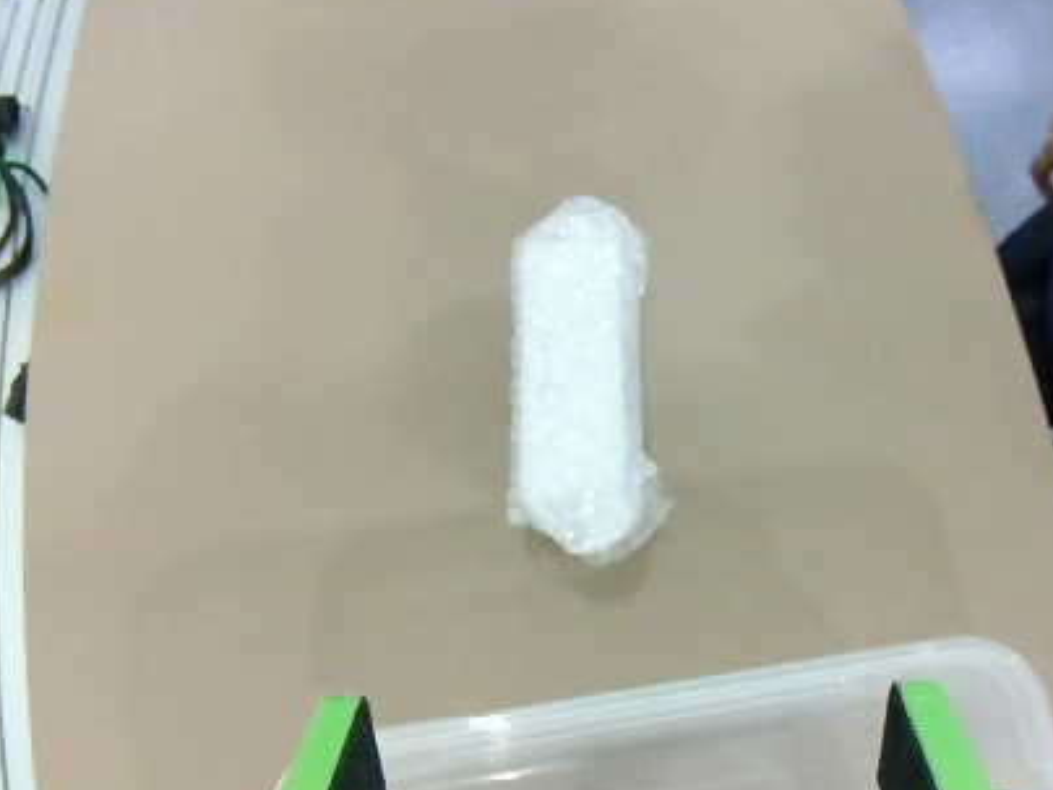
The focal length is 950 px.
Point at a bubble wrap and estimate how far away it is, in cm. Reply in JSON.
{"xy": [582, 475], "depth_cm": 41.4}
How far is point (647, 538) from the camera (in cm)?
49.0
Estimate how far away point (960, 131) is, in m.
1.682
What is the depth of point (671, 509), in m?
0.495
